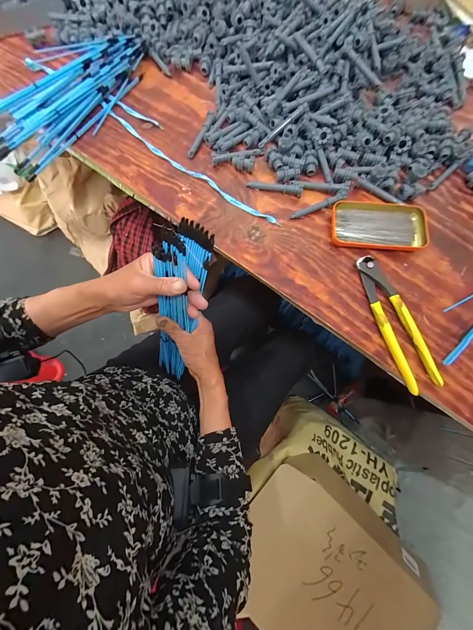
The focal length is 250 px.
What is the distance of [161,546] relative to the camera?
256mm

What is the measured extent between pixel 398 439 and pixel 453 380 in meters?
0.70

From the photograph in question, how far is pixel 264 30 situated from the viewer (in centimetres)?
47.5

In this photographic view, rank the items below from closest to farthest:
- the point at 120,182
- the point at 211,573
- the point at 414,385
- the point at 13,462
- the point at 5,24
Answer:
the point at 13,462 < the point at 211,573 < the point at 414,385 < the point at 120,182 < the point at 5,24

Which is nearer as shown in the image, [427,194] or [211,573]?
[211,573]

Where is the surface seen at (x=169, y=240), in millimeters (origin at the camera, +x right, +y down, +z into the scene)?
(-79, -89, 299)

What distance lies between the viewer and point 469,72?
524 millimetres

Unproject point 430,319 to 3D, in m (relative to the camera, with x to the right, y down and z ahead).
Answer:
(0.291, 0.007, 0.376)

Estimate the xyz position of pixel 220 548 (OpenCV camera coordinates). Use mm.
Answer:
(-18, 256, 274)

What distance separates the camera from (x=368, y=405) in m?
1.00

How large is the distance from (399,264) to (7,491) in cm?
50.6

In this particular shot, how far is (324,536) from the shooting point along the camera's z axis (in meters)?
0.53

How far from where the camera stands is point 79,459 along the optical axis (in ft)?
0.69

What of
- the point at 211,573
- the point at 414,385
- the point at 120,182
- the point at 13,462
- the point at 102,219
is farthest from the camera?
the point at 102,219

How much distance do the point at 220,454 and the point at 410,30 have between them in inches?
37.78

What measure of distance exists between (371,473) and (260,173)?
0.78m

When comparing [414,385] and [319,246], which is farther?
[319,246]

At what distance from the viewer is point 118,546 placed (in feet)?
0.60

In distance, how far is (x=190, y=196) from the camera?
433 mm

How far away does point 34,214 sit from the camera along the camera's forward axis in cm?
119.0

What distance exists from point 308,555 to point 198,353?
0.50m

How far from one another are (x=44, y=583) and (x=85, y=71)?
69.4 cm

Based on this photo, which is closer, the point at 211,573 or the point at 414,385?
the point at 211,573
